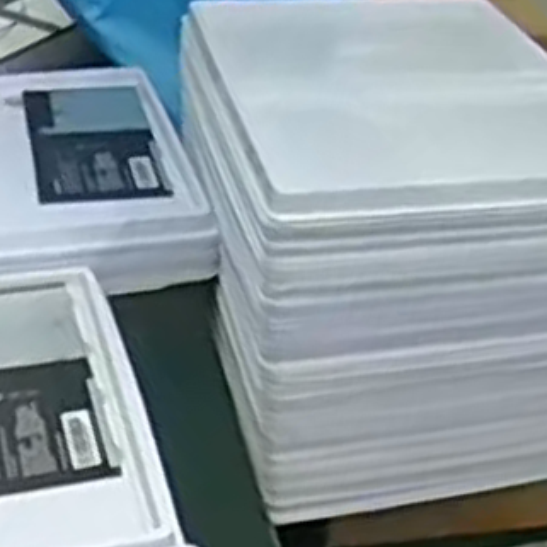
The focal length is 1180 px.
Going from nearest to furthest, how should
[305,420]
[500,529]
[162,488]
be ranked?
[162,488]
[305,420]
[500,529]

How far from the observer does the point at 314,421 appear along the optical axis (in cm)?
70.0

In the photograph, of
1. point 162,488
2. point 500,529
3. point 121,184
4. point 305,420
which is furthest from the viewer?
point 500,529

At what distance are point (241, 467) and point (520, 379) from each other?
18.5cm

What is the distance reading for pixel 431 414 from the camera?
2.364 feet

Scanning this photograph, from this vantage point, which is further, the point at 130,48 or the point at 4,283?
the point at 130,48

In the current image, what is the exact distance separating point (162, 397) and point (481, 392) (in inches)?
7.64

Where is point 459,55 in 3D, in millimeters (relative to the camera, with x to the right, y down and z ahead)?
(131, -154, 832)

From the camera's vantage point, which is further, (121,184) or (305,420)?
(121,184)

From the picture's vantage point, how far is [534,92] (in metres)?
0.786

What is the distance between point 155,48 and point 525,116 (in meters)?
0.363

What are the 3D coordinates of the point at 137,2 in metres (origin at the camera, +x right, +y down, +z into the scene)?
(-0.116, -0.231, 0.997)

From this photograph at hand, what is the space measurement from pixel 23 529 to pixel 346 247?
0.224 meters

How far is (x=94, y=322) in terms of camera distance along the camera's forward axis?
0.711 metres

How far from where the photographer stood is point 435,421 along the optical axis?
0.723 m

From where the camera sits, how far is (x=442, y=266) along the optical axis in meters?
0.668

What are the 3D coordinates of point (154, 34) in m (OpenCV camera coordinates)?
(-0.103, -0.205, 1.008)

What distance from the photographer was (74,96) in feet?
2.945

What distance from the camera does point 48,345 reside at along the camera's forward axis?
68.5 centimetres

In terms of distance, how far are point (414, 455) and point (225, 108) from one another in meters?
0.242

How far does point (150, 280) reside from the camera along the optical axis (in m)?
0.769

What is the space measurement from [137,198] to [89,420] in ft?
0.640

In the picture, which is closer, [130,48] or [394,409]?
[394,409]
